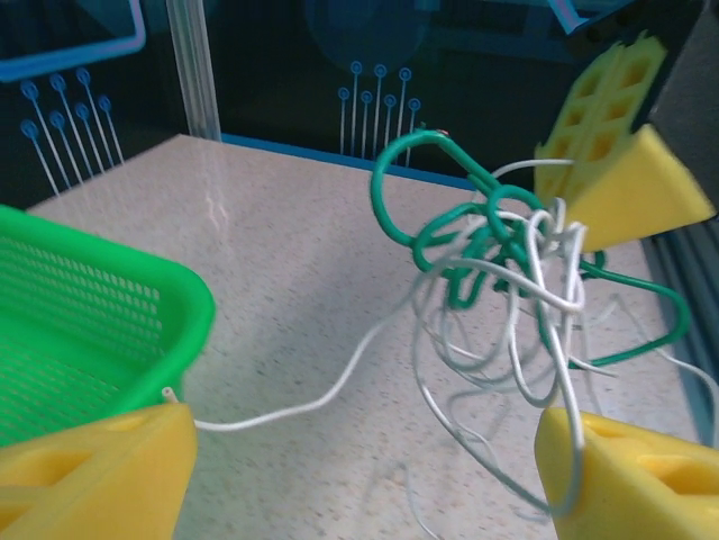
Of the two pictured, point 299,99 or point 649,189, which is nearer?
point 649,189

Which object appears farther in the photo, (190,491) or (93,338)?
(93,338)

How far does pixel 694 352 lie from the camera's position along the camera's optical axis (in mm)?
382

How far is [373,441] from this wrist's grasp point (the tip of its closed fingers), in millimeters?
223

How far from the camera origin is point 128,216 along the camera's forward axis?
20.34 inches

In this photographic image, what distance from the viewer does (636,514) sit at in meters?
0.062

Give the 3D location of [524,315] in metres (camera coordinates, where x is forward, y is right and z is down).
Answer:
(0.409, 0.154, 0.043)

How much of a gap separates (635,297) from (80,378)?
50.3cm

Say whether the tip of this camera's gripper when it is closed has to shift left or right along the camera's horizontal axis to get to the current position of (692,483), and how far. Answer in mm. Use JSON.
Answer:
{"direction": "right", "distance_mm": 52}

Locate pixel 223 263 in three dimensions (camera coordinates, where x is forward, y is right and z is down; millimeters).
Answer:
(452, -141, -6)

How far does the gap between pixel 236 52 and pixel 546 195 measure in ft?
2.188

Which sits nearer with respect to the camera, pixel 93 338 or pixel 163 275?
pixel 163 275

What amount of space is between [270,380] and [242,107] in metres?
0.547

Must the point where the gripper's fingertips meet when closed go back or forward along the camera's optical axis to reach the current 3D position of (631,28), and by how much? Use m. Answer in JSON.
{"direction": "forward", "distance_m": 0.052}

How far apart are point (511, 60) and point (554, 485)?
0.581 meters

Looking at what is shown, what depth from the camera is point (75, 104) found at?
21.44 inches

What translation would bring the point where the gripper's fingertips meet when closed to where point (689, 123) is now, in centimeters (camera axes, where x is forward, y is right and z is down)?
(2.5, 8.9, -7.4)

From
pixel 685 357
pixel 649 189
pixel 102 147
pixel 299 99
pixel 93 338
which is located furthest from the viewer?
pixel 299 99

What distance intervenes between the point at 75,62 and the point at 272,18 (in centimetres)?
26.7

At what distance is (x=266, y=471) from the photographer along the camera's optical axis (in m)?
0.279

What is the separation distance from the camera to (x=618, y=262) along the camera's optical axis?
485mm

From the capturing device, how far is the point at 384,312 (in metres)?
0.405

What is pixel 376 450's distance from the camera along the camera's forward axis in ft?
0.966

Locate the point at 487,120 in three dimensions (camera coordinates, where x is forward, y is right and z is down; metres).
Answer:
(0.605, 0.177, -0.206)

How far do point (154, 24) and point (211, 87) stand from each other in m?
0.118

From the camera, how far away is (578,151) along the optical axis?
142mm

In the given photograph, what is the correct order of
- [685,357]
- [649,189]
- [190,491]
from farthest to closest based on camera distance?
[685,357]
[190,491]
[649,189]
